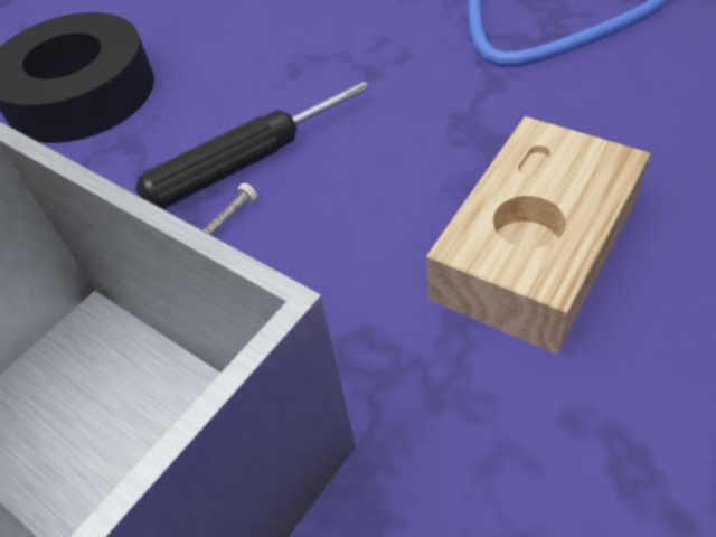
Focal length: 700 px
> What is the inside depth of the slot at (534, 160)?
~0.3 centimetres
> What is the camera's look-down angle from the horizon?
~51 degrees
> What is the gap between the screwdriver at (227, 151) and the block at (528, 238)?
~6.6 centimetres
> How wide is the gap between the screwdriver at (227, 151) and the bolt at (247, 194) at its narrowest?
~0.8 centimetres
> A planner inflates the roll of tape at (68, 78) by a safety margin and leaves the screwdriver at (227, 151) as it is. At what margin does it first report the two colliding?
~4.6 centimetres
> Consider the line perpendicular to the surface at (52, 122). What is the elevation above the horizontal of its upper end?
~0 degrees
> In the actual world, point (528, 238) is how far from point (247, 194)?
~9.6 centimetres
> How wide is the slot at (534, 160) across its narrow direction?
~0.7 centimetres
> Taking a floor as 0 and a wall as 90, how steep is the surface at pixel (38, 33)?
~0 degrees
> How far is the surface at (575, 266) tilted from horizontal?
~0 degrees
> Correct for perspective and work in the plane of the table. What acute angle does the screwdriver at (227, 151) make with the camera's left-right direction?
~34 degrees
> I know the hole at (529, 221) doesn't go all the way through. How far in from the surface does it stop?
~1.1 centimetres
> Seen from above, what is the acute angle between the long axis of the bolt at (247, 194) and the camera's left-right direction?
~55 degrees
